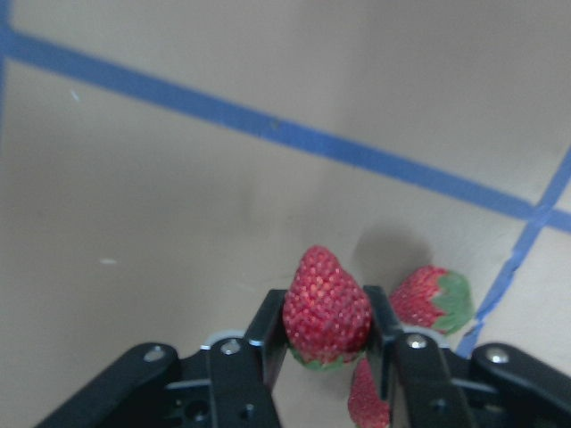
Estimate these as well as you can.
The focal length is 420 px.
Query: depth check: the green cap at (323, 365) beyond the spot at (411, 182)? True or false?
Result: False.
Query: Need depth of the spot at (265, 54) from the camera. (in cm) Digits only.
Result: 15.7
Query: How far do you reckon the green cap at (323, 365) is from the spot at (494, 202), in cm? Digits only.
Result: 11.9
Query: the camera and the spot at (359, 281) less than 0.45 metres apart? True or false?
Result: True.
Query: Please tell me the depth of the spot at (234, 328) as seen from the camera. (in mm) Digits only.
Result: 200
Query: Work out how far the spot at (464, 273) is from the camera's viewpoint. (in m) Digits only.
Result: 0.211
